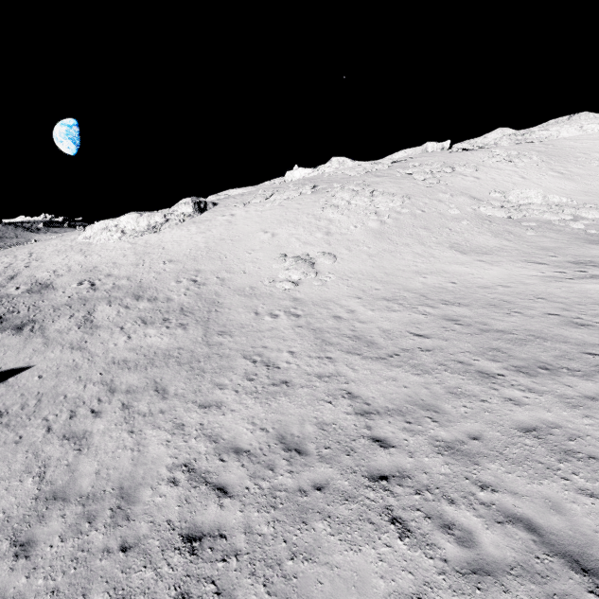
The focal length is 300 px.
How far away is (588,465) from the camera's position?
6.63 metres

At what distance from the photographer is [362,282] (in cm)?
1817

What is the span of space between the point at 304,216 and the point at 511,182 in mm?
21346

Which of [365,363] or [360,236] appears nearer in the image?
[365,363]

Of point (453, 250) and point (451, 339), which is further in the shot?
point (453, 250)

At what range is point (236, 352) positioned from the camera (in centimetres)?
1299

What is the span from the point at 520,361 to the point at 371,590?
28.1 ft

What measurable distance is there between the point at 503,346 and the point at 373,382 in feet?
17.1

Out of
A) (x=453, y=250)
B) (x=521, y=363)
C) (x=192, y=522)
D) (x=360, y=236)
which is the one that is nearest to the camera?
(x=192, y=522)

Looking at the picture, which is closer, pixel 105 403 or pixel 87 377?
pixel 105 403

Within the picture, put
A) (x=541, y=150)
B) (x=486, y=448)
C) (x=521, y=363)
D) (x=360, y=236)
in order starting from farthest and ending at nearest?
(x=541, y=150) → (x=360, y=236) → (x=521, y=363) → (x=486, y=448)

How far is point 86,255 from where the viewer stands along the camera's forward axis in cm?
2927

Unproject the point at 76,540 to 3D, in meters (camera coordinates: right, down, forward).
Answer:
(-4.73, 5.11, 6.42)

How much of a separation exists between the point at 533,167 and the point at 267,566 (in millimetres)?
43436

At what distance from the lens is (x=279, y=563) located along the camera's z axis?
18.3ft

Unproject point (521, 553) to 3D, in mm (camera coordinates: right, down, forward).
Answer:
(3895, 4439, 5287)

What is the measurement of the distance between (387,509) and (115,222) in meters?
35.4

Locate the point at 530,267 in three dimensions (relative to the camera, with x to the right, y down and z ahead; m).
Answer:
(13.23, -1.84, 17.32)

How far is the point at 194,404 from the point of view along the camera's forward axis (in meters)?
10.2

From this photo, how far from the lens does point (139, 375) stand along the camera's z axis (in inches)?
475

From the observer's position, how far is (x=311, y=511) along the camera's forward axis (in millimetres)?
6431

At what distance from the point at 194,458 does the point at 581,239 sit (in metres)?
25.8

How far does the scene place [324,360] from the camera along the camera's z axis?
1174 centimetres
